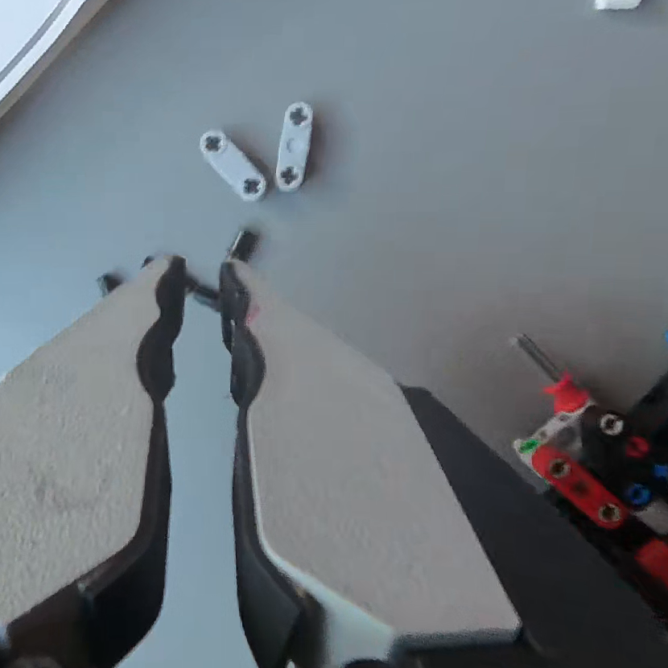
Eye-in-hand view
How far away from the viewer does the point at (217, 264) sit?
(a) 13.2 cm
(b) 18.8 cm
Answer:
b
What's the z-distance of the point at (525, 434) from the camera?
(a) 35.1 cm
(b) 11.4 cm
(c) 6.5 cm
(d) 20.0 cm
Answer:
d
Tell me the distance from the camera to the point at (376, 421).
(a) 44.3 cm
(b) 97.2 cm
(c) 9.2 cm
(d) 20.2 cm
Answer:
c
